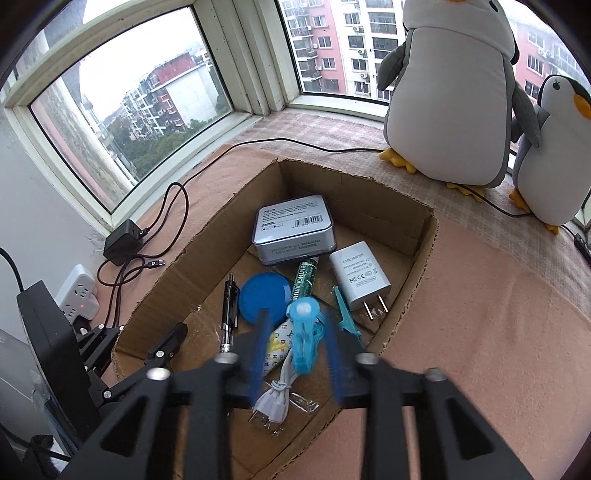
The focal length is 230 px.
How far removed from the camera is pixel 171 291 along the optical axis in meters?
0.186

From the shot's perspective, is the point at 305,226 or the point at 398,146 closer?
the point at 305,226

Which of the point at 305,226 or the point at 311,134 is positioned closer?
the point at 305,226

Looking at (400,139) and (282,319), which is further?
(400,139)

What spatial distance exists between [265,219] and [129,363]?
0.192 m

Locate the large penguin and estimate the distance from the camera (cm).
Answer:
(454, 92), 14.3 cm

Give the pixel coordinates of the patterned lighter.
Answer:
[276, 349]

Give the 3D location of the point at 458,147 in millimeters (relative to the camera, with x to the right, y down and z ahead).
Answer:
(179, -121, 183)

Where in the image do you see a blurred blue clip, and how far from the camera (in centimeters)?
[305, 340], 14.2 centimeters

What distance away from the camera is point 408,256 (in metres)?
0.195

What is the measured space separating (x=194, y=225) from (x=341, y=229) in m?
0.198

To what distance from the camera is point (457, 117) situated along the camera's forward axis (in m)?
0.161

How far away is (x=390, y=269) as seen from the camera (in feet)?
0.635

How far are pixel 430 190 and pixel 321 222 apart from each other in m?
0.168

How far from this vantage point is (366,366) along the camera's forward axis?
0.073 m

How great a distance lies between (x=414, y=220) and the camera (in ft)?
0.543

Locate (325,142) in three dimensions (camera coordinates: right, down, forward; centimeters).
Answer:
(4.7, -18.4, 33.4)

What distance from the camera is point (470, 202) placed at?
8.62 inches

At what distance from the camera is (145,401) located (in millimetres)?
52

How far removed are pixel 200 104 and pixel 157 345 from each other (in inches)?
18.18
